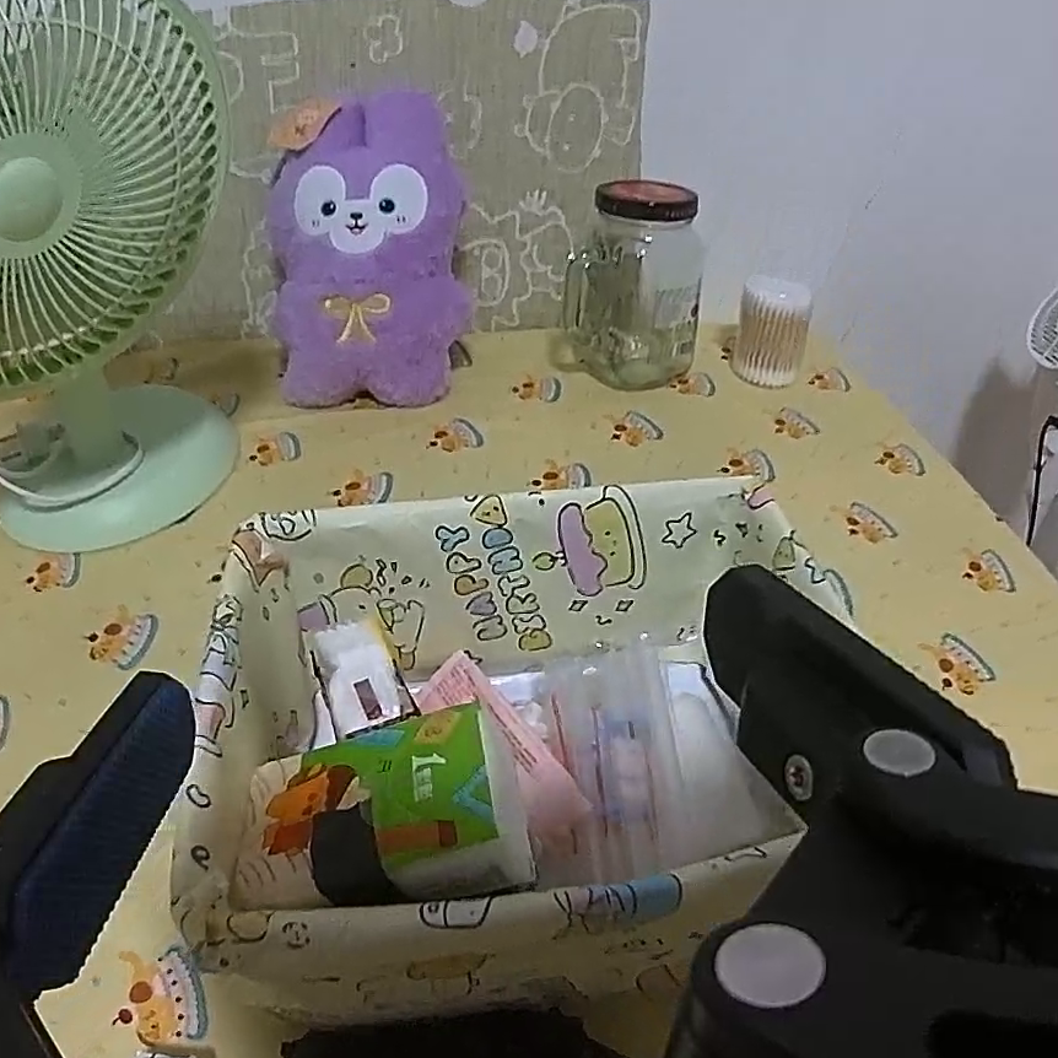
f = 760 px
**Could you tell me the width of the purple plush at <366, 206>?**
12.4 centimeters

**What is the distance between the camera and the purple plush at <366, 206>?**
47.8 centimeters

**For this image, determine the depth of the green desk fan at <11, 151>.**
24.3 centimeters

